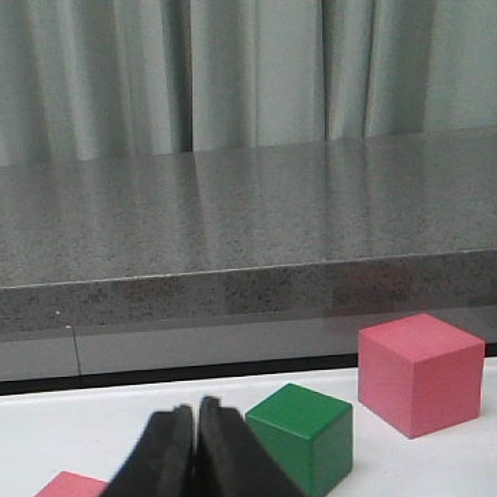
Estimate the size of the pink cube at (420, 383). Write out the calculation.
Real span ≈ 9.0 cm
Opposite edges: (419, 435), (422, 315)
Span in pixels = √((422 − 419)² + (435 − 315)²) = 120 px
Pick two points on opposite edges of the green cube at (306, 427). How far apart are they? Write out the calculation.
Real span ≈ 6.6 cm
Opposite edges: (275, 394), (348, 471)
Span in pixels = √((348 − 275)² + (471 − 394)²) = 106 px
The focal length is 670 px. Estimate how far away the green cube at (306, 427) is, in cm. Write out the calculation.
Depth = focal length × real span / span in pixels = 670 × 6.6 / 106 = 41.7 cm
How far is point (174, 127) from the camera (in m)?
1.119
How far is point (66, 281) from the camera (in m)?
0.530
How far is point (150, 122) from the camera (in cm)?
112.5
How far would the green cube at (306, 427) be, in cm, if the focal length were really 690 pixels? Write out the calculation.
Depth = focal length × real span / span in pixels = 690 × 6.6 / 106 = 43.0 cm
